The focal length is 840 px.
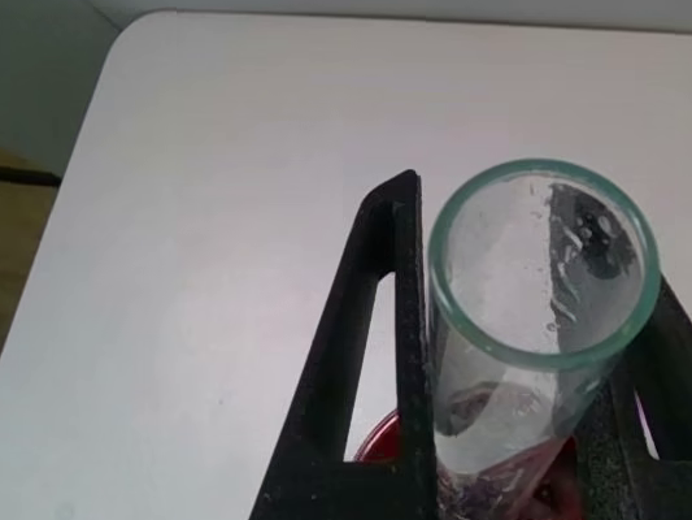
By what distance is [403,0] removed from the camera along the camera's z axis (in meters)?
0.368

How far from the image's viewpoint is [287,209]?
15.04 inches

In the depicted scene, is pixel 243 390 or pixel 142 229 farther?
pixel 142 229

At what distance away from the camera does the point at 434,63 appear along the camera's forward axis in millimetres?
373

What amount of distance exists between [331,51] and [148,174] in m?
0.109

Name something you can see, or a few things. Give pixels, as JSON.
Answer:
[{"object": "cup", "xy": [518, 412]}, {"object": "tube", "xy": [540, 284]}]

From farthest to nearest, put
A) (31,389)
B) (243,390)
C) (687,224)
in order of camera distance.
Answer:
(31,389) > (243,390) > (687,224)

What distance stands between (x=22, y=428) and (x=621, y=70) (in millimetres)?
314

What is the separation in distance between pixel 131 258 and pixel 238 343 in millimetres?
76

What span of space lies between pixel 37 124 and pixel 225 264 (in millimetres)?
492

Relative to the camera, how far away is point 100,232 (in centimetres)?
42.1

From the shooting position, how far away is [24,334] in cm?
42.1

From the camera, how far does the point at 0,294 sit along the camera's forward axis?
152.6cm

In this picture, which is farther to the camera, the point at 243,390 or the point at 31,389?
the point at 31,389

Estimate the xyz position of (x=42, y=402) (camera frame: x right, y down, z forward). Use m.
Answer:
(-0.140, 0.066, 0.405)

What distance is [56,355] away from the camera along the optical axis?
1.345 ft

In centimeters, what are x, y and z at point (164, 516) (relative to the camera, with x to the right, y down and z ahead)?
(-7.5, 10.7, 36.3)

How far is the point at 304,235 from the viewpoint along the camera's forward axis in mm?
374
